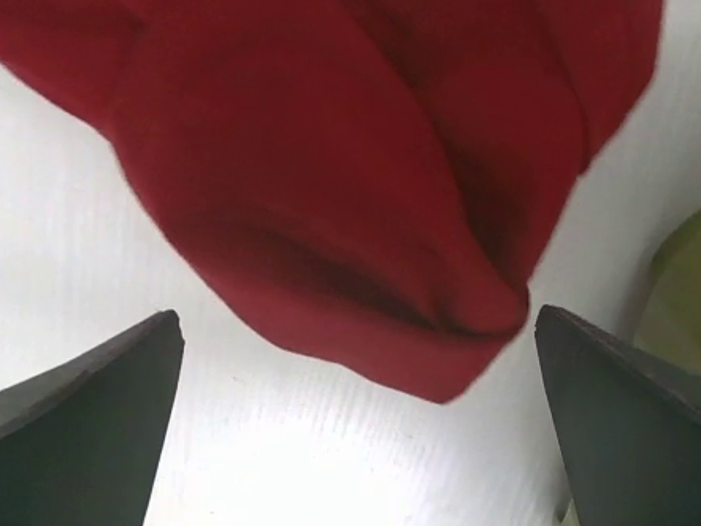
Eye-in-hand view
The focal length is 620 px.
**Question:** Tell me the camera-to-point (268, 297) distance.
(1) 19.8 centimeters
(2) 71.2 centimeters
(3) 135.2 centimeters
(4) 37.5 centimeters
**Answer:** (1)

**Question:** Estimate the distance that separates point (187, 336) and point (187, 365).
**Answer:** 1.5 centimeters.

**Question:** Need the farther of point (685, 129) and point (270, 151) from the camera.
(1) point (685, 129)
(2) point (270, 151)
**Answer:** (1)

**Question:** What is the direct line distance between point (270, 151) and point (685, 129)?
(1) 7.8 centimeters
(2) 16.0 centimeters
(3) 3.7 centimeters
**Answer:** (2)

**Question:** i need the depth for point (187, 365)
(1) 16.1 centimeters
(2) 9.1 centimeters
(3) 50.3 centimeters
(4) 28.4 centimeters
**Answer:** (4)

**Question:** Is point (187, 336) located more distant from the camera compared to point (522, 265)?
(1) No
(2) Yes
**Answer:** (2)

